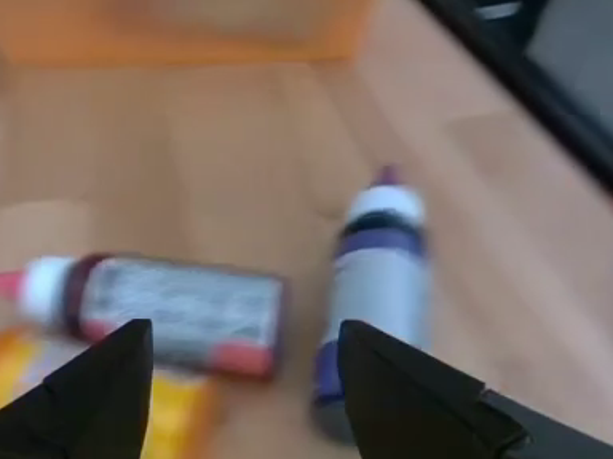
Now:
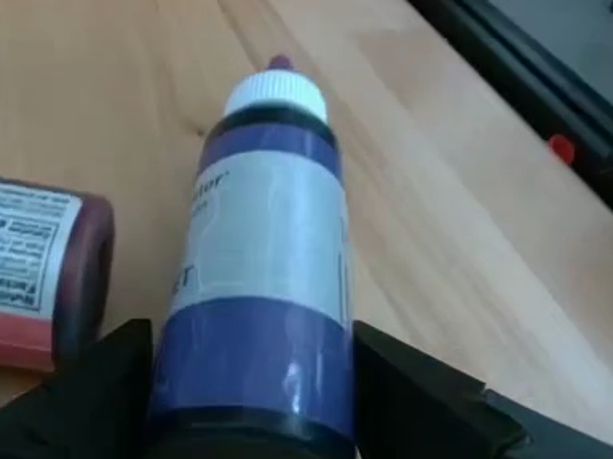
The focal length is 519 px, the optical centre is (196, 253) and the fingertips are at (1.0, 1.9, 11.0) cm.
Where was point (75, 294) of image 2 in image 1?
[276, 333]
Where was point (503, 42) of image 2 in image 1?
[580, 117]
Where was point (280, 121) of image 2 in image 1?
[384, 227]
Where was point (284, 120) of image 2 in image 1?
[387, 225]
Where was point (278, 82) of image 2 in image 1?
[386, 199]
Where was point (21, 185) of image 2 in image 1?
[243, 275]
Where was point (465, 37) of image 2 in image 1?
[549, 113]
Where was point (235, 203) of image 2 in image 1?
[354, 284]
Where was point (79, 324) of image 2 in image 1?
[278, 349]
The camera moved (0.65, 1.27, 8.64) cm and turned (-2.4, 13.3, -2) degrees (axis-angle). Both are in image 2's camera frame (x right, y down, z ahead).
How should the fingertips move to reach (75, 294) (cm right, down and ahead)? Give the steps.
Same point in image 1: (276, 333)
Lens distortion: small
Corrected for the turn = (276, 333) rotated by (2.4, -13.3, 2) degrees = (152, 311)
Parallax in x = 152 − 75 = 77 px
Pixels from centre = 152 − 196 = -44 px
Depth = (focal length × move right − pixels from centre × move ahead) / parallax = (519 × 0.65 − (-44) × 8.64) / 77 = (337.35 − (-380.16)) / 77 = 717.51 / 77 = 9.3 cm
Right of the camera = (x − centre x) × depth / focal length = (75 − 196) × 9.3 / 519 = -2.2 cm
Down from the camera = (y − centre y) × depth / focal length = (294 − 253) × 9.3 / 519 = 0.7 cm
From the fingertips = (right, down, depth) − fingertips = (-2.2, 0.7, 9.3) − (1.0, 1.9, 11.0) = (-3.2, -1.2, -1.7) cm
If I closed now, would that point be between the fingertips? maybe
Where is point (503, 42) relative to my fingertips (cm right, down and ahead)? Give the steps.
Same point in image 1: (580, 117)
Lens distortion: small
Corrected for the turn = (580, 117) rotated by (2.4, -13.3, 2) degrees = (425, 122)
Parallax in y = 122 − 42 = 80 px
Pixels from centre = 122 − 253 = -131 px
Depth = (focal length × move down − pixels from centre × move ahead) / parallax = (519 × 1.27 − (-131) × 8.64) / 80 = (659.13 − (-1131.84)) / 80 = 1790.97 / 80 = 22.4 cm
Right of the camera ≈ 13.4 cm
Down from the camera ≈ -9.3 cm
From the fingertips = (right, down, depth) − fingertips = (13.4, -9.3, 22.4) − (1.0, 1.9, 11.0) = (12.4, -11.2, 11.4) cm
If I closed now, would that point be between the fingertips? no
